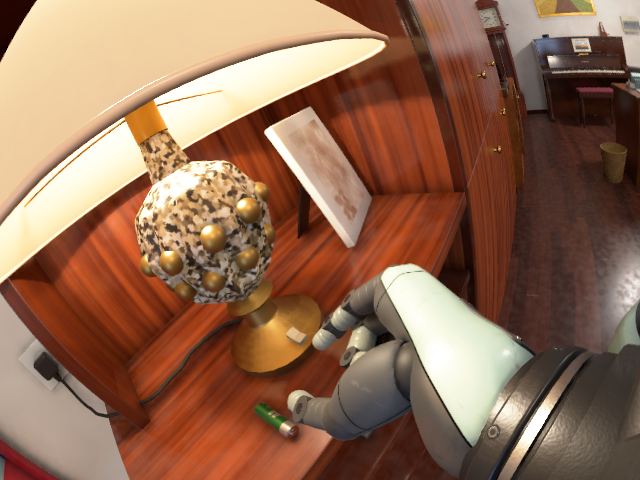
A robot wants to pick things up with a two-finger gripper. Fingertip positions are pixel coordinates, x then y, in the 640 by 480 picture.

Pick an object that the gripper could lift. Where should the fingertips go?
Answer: [[266, 436], [290, 407]]

